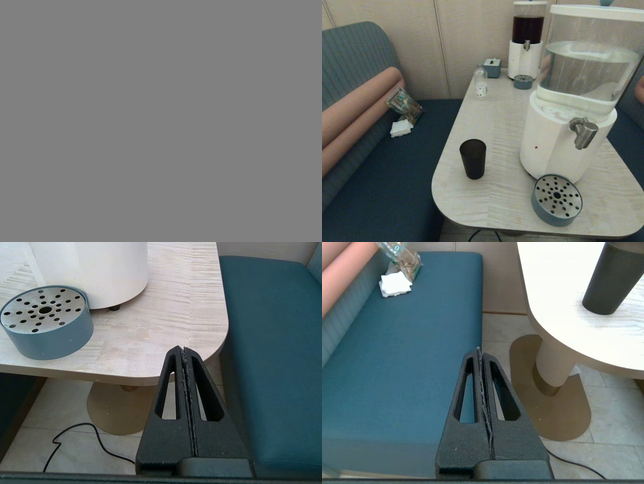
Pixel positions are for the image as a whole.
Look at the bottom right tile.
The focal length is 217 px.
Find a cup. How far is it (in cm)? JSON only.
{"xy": [619, 276], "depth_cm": 36.1}
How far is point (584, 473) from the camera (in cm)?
97.0
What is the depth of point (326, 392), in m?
0.679
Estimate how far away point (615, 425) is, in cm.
112.4
